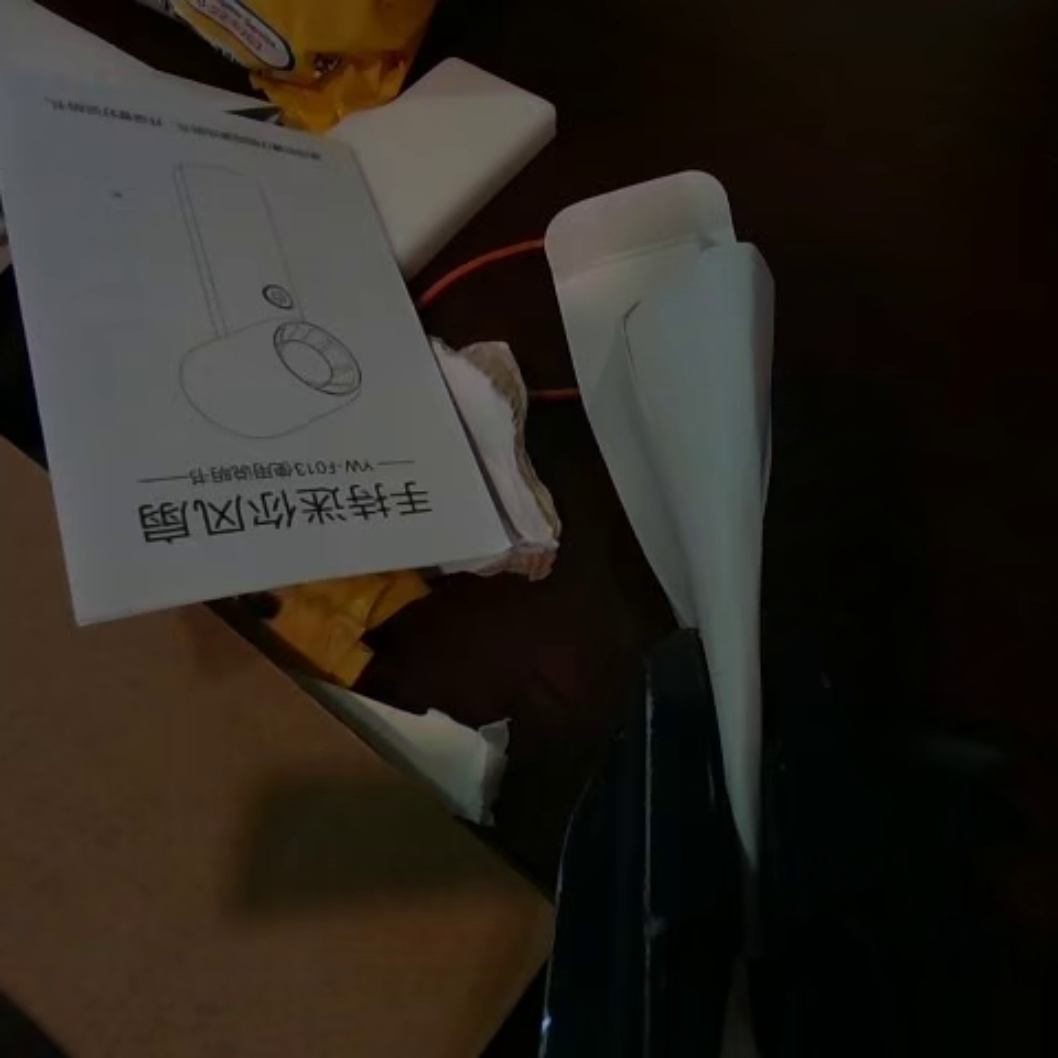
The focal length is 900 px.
Which is closer to where the photo was taken from, the white folded card or the white leaflet?
The white folded card

1.4 inches: is the white leaflet wider than that?
Yes

